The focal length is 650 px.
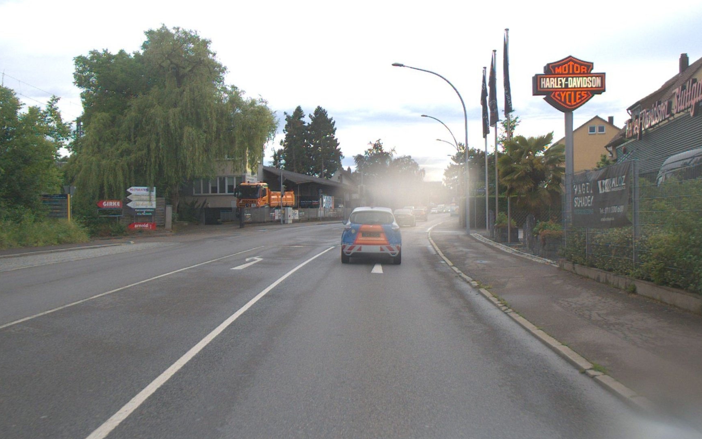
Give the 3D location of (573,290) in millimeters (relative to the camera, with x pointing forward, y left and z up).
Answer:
(11319, -3843, -1160)

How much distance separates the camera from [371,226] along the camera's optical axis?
17620 mm

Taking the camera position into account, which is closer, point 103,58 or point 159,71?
point 159,71

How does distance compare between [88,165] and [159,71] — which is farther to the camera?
[159,71]

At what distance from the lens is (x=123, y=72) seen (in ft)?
153

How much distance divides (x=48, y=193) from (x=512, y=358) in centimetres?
2815

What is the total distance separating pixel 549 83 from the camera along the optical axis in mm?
17691

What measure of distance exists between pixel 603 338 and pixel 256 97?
145ft

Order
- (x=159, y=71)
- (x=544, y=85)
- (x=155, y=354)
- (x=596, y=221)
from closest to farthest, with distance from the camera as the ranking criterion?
(x=155, y=354)
(x=596, y=221)
(x=544, y=85)
(x=159, y=71)

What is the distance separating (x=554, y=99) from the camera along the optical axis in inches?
700

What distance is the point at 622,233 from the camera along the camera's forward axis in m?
11.6

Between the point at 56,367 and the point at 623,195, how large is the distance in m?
9.43

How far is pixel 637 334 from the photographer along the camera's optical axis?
24.3ft

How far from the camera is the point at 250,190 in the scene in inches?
2257

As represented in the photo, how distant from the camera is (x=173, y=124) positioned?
43.8 meters

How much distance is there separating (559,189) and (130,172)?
31.4 metres

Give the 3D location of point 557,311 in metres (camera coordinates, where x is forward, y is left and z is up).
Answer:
(9.30, -2.93, -1.24)

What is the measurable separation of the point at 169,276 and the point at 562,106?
11.3m

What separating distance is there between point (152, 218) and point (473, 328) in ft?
130

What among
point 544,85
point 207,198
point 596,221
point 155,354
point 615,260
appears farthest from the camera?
point 207,198

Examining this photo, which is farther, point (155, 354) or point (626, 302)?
point (626, 302)

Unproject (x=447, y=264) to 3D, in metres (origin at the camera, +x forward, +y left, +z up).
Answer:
(17.67, -2.60, -1.15)

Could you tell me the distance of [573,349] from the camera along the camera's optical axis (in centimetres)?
684
